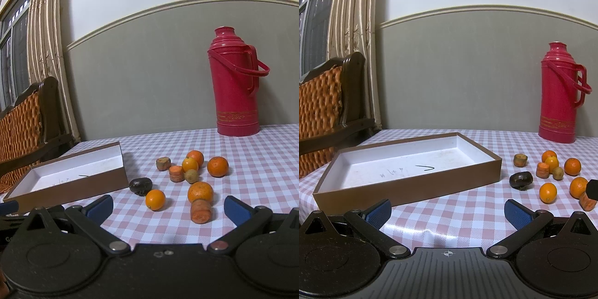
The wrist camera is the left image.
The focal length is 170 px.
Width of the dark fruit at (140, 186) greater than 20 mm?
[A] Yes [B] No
[A] Yes
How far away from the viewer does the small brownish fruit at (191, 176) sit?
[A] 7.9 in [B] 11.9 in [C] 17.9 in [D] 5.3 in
[B] 11.9 in
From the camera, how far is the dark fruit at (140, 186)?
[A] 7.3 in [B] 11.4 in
[B] 11.4 in
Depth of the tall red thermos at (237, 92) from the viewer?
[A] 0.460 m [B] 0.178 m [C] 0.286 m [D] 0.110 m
[A] 0.460 m
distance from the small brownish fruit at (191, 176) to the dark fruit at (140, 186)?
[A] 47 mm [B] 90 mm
[B] 90 mm
